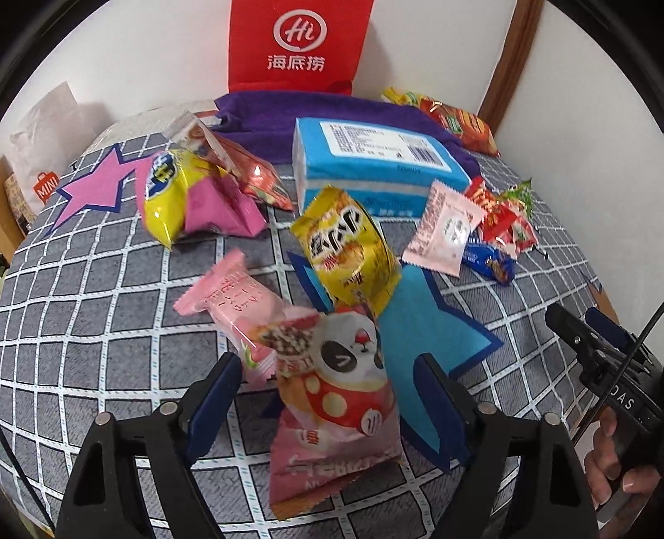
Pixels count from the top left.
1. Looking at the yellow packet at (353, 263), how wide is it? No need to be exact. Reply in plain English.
About 2 inches.
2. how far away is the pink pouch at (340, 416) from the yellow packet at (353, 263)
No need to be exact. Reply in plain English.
They're about 3 inches apart.
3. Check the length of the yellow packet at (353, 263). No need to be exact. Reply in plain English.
close to 3 inches
